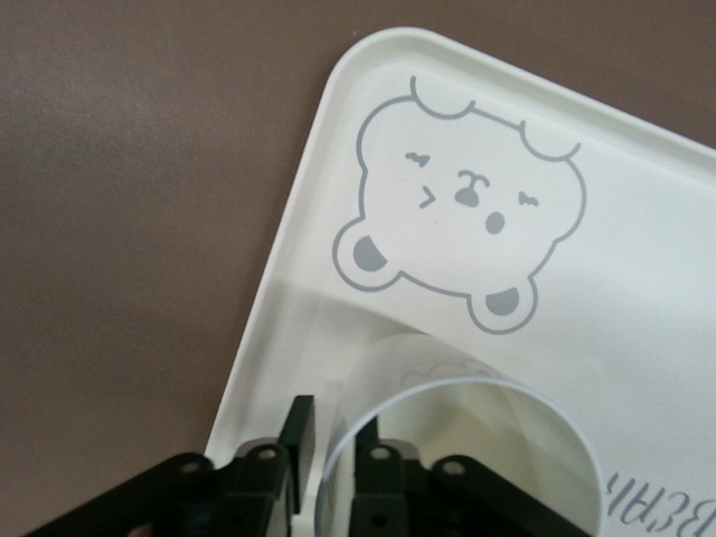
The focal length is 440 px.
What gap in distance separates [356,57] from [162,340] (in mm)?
140

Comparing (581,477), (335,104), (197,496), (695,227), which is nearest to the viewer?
(197,496)

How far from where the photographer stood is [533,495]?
0.520 ft

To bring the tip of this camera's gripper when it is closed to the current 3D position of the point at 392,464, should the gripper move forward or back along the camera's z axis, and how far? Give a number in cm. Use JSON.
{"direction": "back", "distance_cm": 4.9}

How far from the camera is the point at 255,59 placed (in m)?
0.17

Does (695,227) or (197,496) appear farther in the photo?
(695,227)

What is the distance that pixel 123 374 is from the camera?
18.5 cm

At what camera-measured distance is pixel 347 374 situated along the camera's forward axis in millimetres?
188

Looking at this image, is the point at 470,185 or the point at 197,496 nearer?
the point at 197,496

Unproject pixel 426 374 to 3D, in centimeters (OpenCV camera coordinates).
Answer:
(2.0, 3.1, 13.2)

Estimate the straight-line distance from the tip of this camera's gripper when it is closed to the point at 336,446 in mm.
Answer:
51

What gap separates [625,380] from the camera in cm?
20.1

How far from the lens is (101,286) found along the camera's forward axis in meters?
0.18

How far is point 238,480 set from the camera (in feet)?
0.36

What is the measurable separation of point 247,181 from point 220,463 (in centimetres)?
12.0

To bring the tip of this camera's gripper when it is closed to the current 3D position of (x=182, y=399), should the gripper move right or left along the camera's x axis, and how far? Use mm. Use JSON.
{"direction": "left", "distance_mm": 67}

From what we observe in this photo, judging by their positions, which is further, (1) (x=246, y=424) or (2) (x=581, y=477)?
(1) (x=246, y=424)

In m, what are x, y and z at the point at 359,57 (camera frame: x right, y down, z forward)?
(-0.001, -0.083, 0.167)

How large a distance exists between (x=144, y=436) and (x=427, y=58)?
20.0 cm

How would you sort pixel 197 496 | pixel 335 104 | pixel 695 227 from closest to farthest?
pixel 197 496, pixel 335 104, pixel 695 227

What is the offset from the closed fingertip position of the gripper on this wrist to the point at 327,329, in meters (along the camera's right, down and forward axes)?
(-0.004, -0.038, 0.022)

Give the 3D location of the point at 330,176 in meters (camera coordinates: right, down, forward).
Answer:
(-0.013, -0.040, 0.178)

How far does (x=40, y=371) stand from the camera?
0.18 meters

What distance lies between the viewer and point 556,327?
0.638 ft

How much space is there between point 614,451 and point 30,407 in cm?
26.4

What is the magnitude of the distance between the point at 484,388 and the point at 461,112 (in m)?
0.12

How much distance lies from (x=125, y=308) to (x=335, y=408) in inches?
3.89
